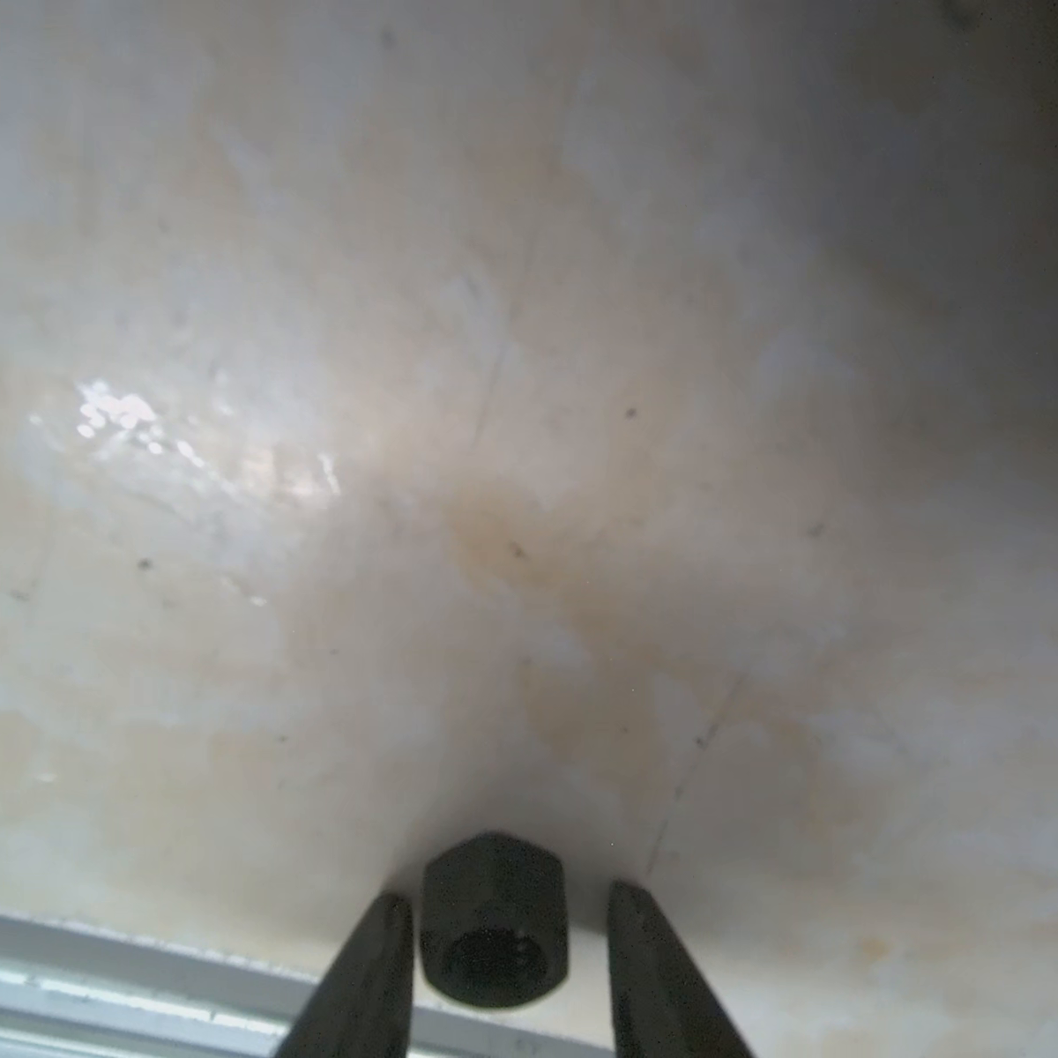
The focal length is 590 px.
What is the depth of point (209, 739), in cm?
7.9
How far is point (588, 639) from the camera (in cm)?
7.4
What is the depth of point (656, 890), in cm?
9.2
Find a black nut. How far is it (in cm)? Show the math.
Position in the image: (492, 916)
Endpoints: (494, 831), (494, 1008)
Size in pixels = 1008 - 831 = 177 px
Real size ≈ 2.6 cm
Depth = focal length * real size / size in pixels = 590 * 2.6 / 177 = 8.7 cm
